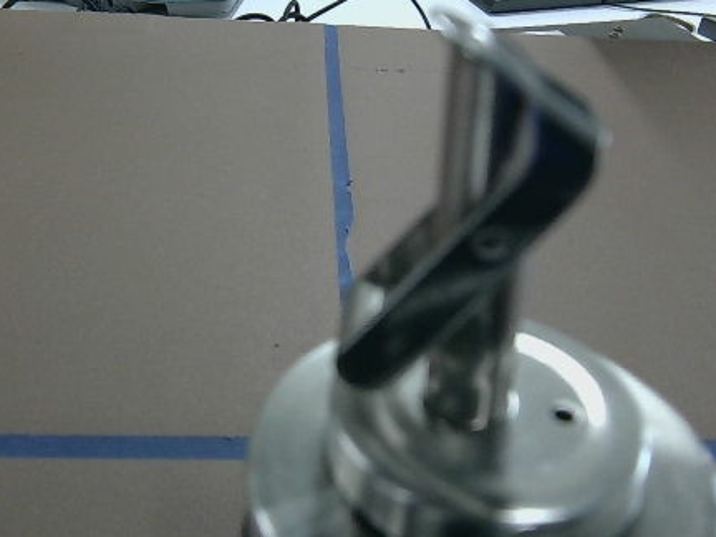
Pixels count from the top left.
1. Taking 70 cm as the threshold, is pixel (196, 415) beyond it from the camera? (yes/no)
no
2. Please compute the straight-line distance between pixel (358, 408) and pixel (466, 504).
A string stretched from pixel (358, 408) to pixel (466, 504) would measure 3.2 cm.
3. Pixel (481, 199) or pixel (208, 499), farther from camera?
For pixel (481, 199) versus pixel (208, 499), the deeper object is pixel (208, 499).
4. Which object, pixel (466, 504) or pixel (274, 246), has more distance to the camera?
Comparing pixel (274, 246) and pixel (466, 504), the more distant object is pixel (274, 246).
5. When you look at this picture and think about how far things are from the camera, which would you say is nearer, pixel (358, 408) or pixel (29, 405)?
Between pixel (358, 408) and pixel (29, 405), the one that comes first in depth is pixel (358, 408).
